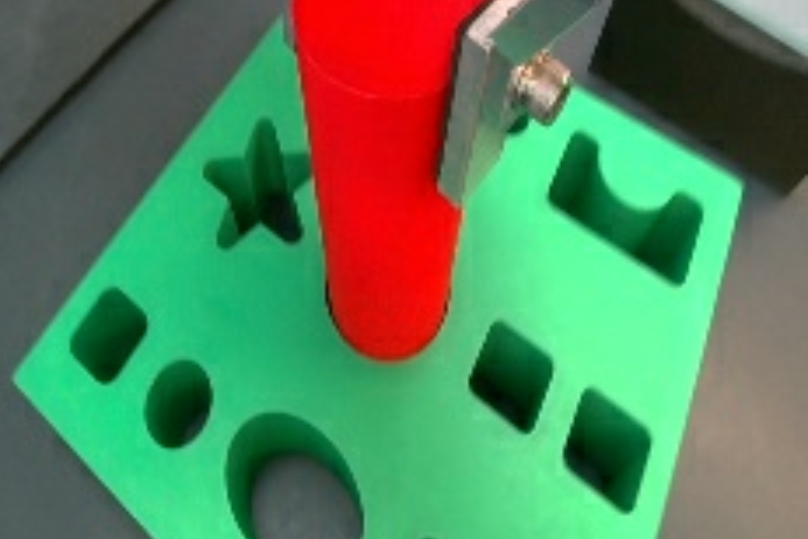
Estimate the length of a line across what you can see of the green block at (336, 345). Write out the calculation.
Actual span ≈ 24.5 cm
Edge pixels: (83, 284), (681, 430)
Span in the image = √((681 − 83)² + (430 − 284)²) = 616 px
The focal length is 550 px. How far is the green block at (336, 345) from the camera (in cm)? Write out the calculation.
Distance from the camera = focal length × actual span ÷ span in the image = 550 × 24.5 ÷ 616 = 21.9 cm
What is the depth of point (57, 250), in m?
0.299
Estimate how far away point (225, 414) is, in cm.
21.1
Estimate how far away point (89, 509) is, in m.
0.245
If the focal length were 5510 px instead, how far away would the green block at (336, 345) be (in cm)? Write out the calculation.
Distance from the camera = focal length × actual span ÷ span in the image = 5510 × 24.5 ÷ 616 = 219.1 cm
